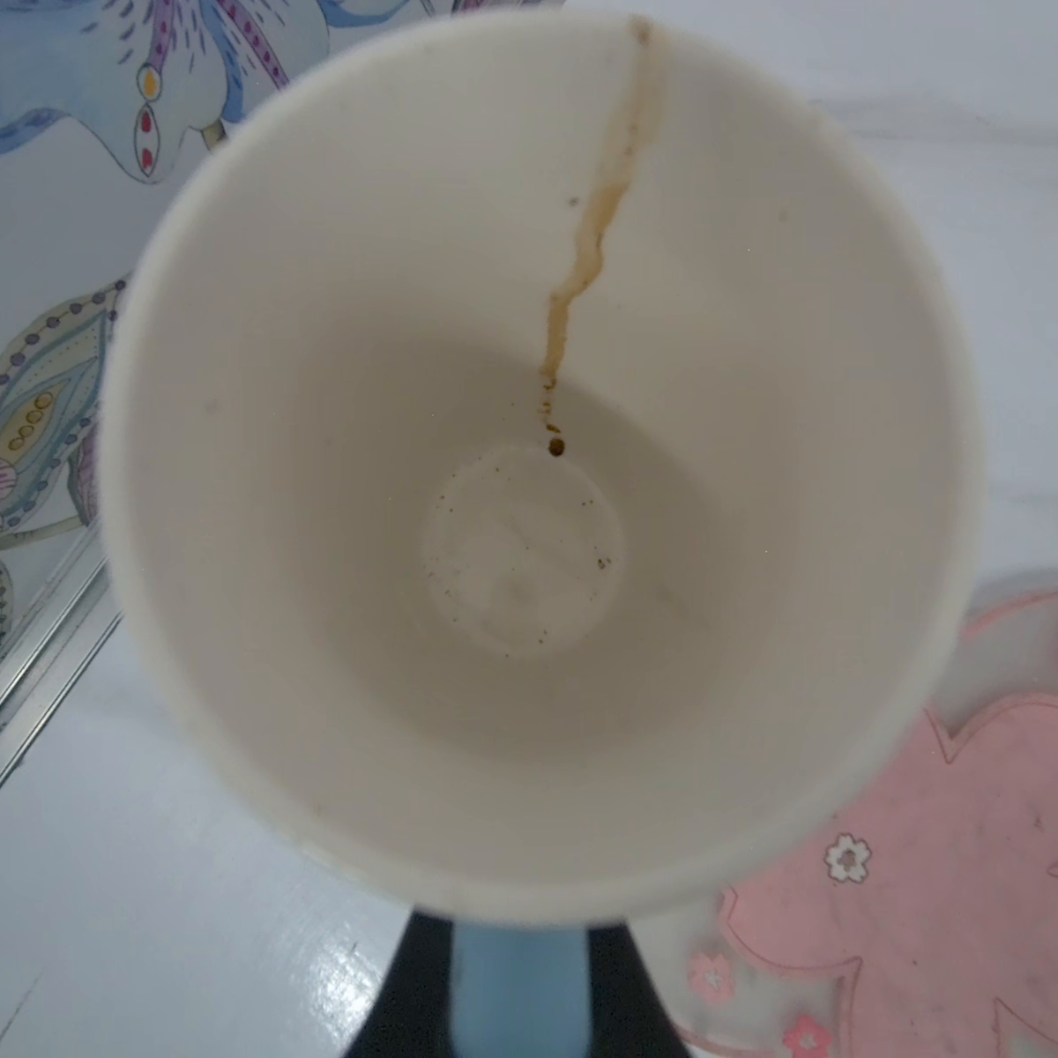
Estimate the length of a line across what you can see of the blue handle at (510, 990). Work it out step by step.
Physical size ~ 1.4 cm
Endpoints: (450, 990), (590, 990)
Size in the image = 590 - 450 = 140 px
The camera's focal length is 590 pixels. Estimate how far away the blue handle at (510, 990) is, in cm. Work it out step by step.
Distance = focal length * physical size / size in the image = 590 * 1.4 / 140 = 5.9 cm
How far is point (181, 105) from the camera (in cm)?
18.1
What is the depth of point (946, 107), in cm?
17.7
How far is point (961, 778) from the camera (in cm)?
14.5
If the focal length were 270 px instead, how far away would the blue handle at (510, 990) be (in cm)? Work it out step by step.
Distance = focal length * physical size / size in the image = 270 * 1.4 / 140 = 2.7 cm
